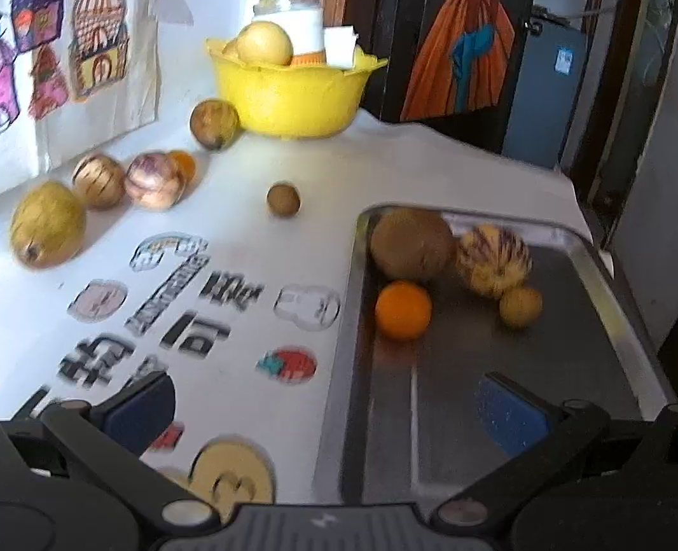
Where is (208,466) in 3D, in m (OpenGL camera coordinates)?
(-0.056, -0.084, -0.189)

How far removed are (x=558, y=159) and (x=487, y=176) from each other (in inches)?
66.03

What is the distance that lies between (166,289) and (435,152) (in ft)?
1.286

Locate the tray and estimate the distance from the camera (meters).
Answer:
(633,324), 0.277 meters

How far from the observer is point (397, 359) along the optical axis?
262 millimetres

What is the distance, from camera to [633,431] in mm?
81

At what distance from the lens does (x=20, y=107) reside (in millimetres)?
277

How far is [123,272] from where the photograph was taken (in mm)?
292

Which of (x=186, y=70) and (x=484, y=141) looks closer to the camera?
(x=186, y=70)

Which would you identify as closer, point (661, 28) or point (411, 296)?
point (411, 296)

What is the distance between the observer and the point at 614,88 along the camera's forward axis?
194.3cm

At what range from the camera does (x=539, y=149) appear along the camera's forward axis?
1.843m

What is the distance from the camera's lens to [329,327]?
27.9 centimetres

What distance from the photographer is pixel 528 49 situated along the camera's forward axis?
61.26 inches

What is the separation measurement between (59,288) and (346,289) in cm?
19.0

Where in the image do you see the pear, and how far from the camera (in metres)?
(48,225), 0.253 metres

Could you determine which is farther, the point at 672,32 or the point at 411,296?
the point at 672,32

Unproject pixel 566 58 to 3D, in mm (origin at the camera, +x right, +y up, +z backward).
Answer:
(942, 880, -1631)

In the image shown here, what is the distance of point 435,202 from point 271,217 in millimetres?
163
